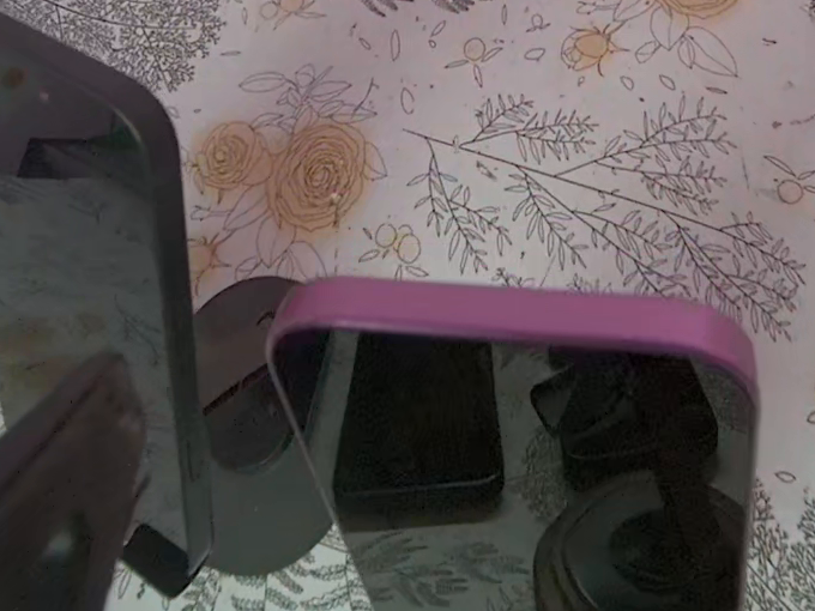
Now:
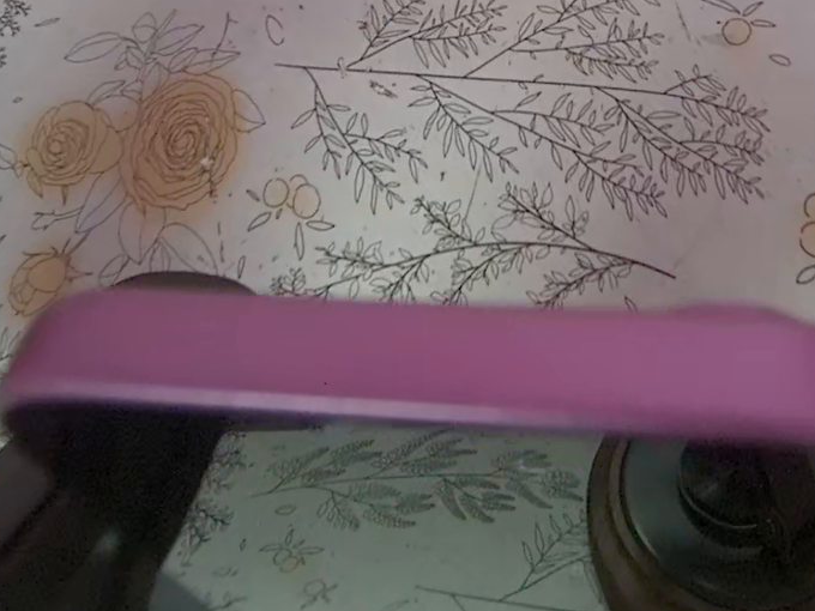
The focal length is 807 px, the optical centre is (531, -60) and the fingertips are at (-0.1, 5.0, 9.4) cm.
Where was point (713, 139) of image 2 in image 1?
[755, 279]
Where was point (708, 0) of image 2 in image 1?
[770, 159]
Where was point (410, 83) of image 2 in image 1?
[509, 170]
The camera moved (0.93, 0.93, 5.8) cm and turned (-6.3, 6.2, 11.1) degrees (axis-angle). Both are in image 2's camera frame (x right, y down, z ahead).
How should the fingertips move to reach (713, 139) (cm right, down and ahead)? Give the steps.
In image 1: (755, 279)
Lens distortion: small
Without the rotation = (755, 279) rotated by (6.3, -6.2, -11.1) degrees = (706, 134)
Disparity in x = 706 - 713 = -7 px, too small to triangulate
Estimated depth: about 23.6 cm
Right of the camera: about 5.3 cm
Down from the camera: about 5.4 cm
Offset = (right, down, depth) - fingertips = (5.3, 5.4, 23.6) - (-0.1, 5.0, 9.4) = (5.4, 0.4, 14.2) cm
If I closed now, would that point be between the fingertips? no
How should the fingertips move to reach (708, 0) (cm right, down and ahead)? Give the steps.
In image 1: (770, 159)
Lens distortion: small, but non-square pixels can throw off triangulation
Estimated depth: about 25.1 cm
Right of the camera: about 5.5 cm
Down from the camera: about 1.7 cm
Offset = (right, down, depth) - fingertips = (5.5, 1.7, 25.1) - (-0.1, 5.0, 9.4) = (5.6, -3.3, 15.7) cm
If I closed now, would that point be between the fingertips? no
